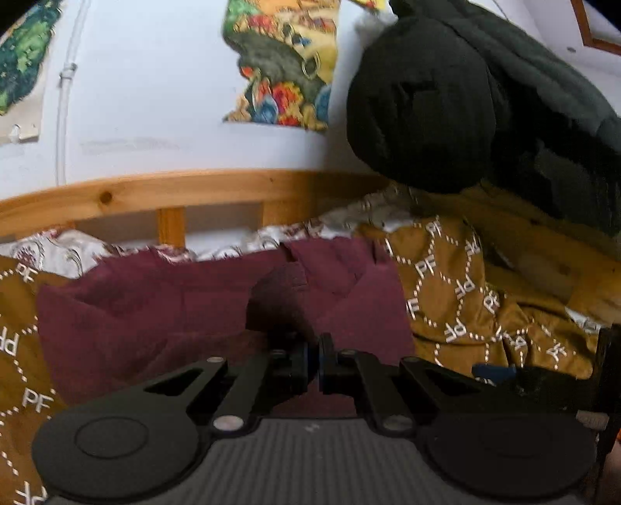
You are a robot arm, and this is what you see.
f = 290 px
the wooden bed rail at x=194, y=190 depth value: 43cm
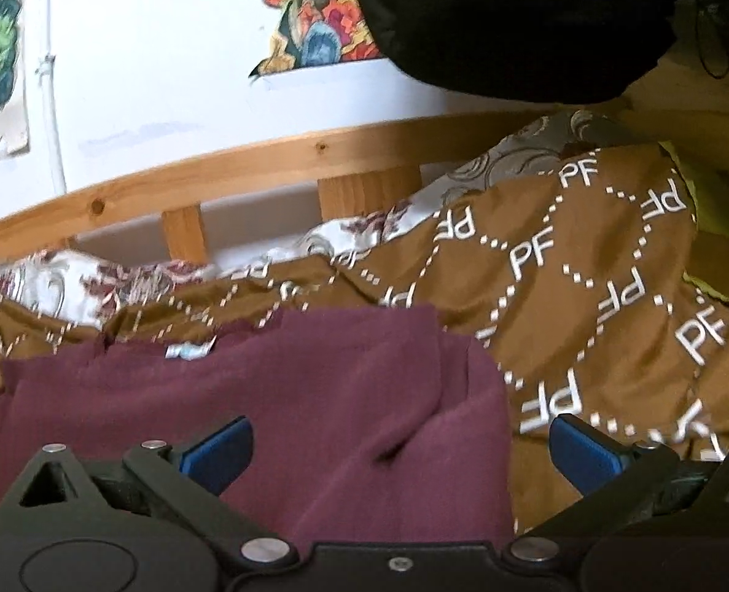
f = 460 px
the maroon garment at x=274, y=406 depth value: 26cm
